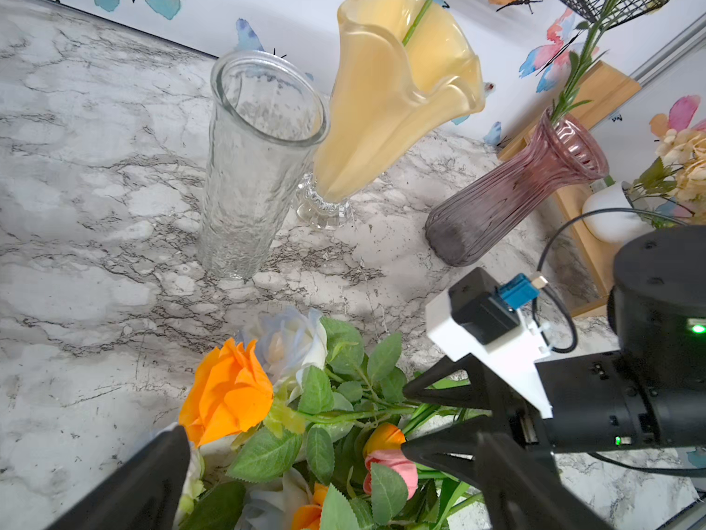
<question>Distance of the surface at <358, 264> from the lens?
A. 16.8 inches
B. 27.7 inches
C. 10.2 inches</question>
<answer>A</answer>
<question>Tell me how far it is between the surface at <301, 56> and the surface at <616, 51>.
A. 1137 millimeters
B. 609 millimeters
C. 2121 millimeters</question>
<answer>B</answer>
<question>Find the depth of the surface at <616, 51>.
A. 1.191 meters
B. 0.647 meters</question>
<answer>B</answer>
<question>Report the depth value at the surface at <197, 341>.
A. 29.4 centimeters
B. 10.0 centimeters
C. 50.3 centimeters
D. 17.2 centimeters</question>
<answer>A</answer>
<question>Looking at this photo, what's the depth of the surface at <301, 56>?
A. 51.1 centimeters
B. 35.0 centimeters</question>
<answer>A</answer>
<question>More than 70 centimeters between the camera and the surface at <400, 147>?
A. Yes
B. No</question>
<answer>B</answer>
